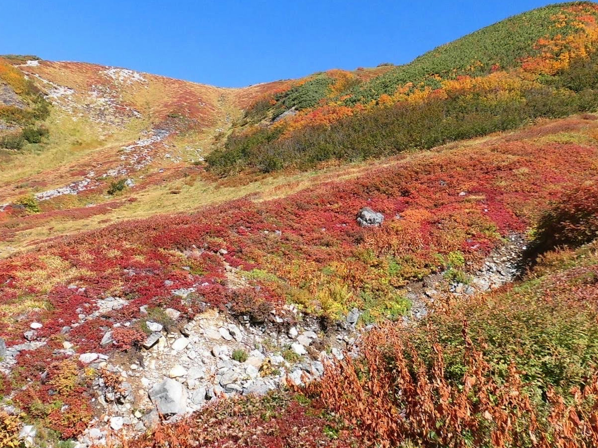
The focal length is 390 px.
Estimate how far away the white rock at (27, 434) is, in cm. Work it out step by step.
Endpoints: (27, 424), (27, 446)
True size ≈ 38.6 cm
Size in pixels = 446 - 424 = 22 px
Depth = focal length × true size / size in pixels = 390 × 38.6 / 22 = 684.3 cm
